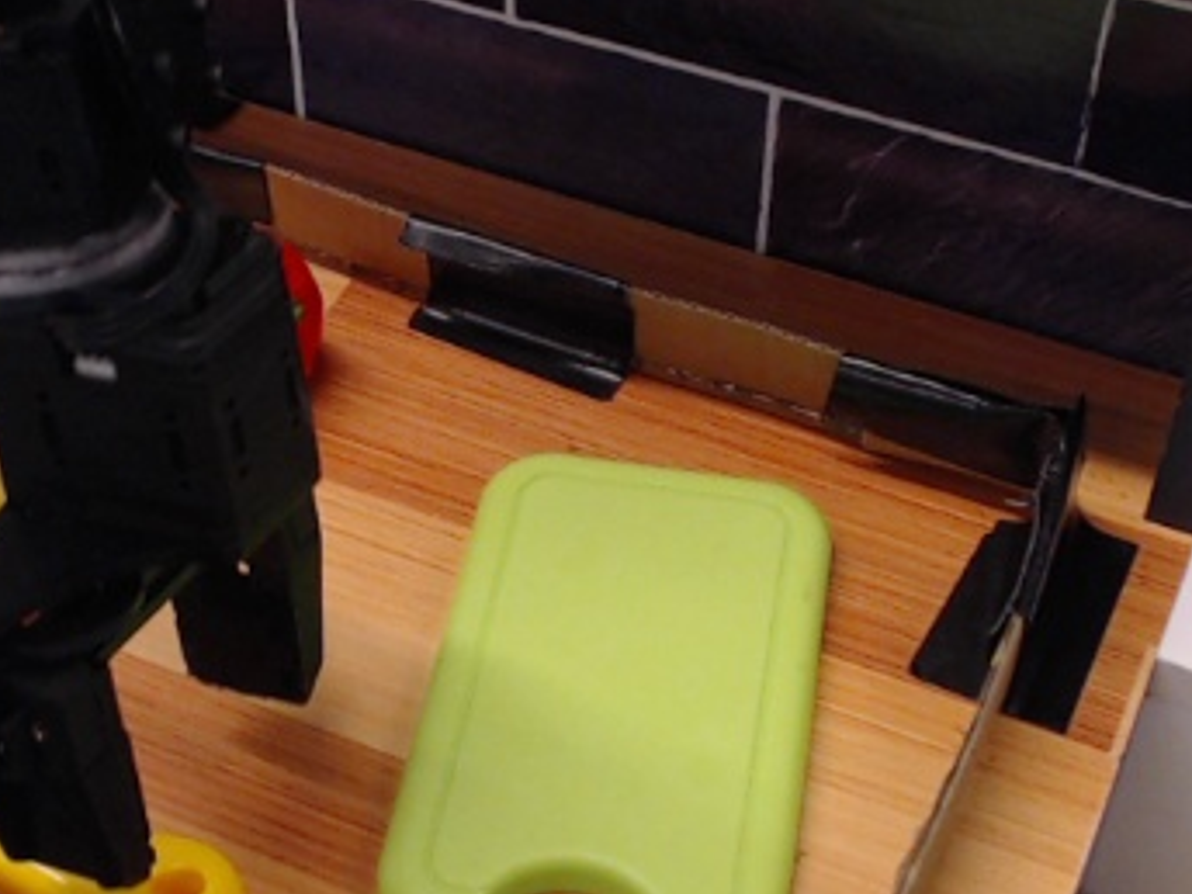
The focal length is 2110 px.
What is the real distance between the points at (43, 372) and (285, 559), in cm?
7.4
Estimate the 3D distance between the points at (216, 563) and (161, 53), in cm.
11.1
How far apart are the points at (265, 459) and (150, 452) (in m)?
0.018
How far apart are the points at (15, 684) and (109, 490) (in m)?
0.034
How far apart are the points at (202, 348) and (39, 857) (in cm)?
10.8
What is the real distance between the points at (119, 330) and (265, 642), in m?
0.101
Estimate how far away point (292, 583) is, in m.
0.390
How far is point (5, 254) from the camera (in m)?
0.322
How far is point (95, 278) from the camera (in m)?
0.317
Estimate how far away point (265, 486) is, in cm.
33.5
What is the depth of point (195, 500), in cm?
32.8
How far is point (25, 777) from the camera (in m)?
0.357
